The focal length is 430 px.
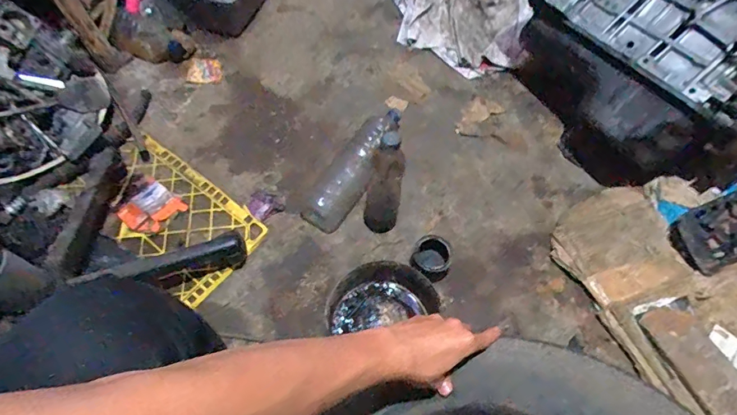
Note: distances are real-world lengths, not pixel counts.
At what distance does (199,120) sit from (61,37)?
13.01 inches

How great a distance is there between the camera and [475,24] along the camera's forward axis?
1175mm

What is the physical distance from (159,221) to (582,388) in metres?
0.790

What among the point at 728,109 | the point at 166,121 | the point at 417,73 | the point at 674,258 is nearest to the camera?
the point at 728,109

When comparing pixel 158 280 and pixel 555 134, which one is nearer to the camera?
pixel 158 280

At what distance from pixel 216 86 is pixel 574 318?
958 mm

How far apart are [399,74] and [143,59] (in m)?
0.663

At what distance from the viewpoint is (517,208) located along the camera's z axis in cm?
91.1

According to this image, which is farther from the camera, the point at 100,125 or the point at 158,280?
the point at 100,125

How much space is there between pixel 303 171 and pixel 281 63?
13.13 inches

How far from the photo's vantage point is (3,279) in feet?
1.965

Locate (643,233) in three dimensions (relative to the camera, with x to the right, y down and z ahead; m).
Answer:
(0.556, 0.052, 0.867)

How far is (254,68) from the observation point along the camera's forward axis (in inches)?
42.59

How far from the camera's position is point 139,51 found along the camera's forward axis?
1.091 metres

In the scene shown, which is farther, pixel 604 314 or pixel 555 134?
pixel 555 134

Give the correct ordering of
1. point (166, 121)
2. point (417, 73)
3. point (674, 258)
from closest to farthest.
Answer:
point (674, 258)
point (166, 121)
point (417, 73)

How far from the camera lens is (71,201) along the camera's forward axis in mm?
867

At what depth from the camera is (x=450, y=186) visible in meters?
0.922

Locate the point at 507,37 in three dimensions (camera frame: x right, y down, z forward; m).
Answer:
(0.369, -0.451, 1.140)

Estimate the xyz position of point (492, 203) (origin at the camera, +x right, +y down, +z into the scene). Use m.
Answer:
(0.264, -0.009, 0.913)

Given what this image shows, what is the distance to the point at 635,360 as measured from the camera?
74.4 cm

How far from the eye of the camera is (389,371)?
384 mm

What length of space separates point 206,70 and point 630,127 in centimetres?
96.4
